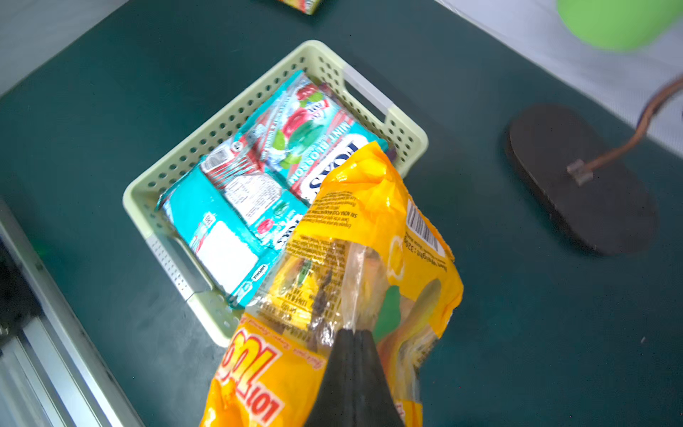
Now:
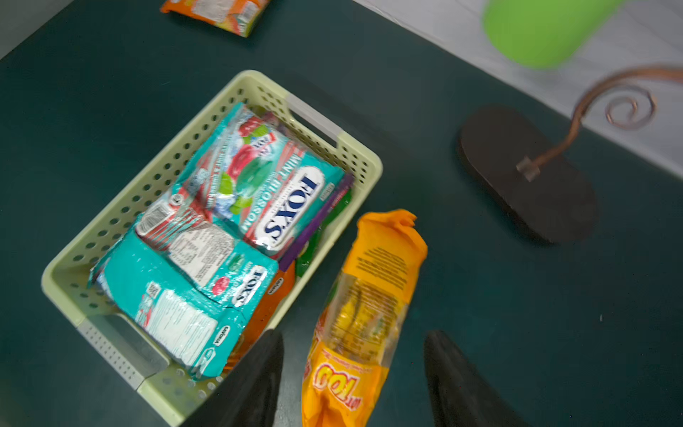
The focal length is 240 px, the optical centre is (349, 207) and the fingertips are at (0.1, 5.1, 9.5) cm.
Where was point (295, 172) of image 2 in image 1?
[343, 137]
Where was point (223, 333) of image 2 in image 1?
[261, 270]
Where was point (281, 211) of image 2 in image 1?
[326, 171]
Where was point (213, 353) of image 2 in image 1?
[250, 286]
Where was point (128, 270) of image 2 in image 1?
[190, 201]
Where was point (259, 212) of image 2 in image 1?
[306, 169]
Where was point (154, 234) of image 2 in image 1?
[215, 173]
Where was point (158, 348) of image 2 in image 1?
[204, 273]
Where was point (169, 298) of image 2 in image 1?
[221, 229]
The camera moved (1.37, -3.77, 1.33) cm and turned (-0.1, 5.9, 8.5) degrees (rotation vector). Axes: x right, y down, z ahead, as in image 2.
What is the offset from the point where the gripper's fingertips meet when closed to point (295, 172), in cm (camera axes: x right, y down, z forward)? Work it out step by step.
Match in image 1: (343, 137)
Lens distortion: small, but non-square pixels can throw off triangulation
Depth by eye: about 27.6 cm
Right of the camera: about -6.3 cm
Down from the camera: about -3.8 cm
From the fingertips = (right, down, depth) - fingertips = (-6.3, -3.8, 27.6) - (0.1, 5.1, 9.5) = (-6.4, -8.9, 18.1) cm
Between the fingers? no
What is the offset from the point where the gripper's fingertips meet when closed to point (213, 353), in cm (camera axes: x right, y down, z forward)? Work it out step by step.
Match in image 1: (250, 286)
Lens distortion: small, but non-square pixels can throw off triangulation
Depth by eye: about 23.6 cm
Right of the camera: about -13.5 cm
Down from the camera: about 13.4 cm
From the fingertips = (right, down, depth) - fingertips = (-13.5, 13.4, 23.6) - (0.1, 5.1, 9.5) = (-13.6, 8.3, 14.1) cm
Between the fingers? no
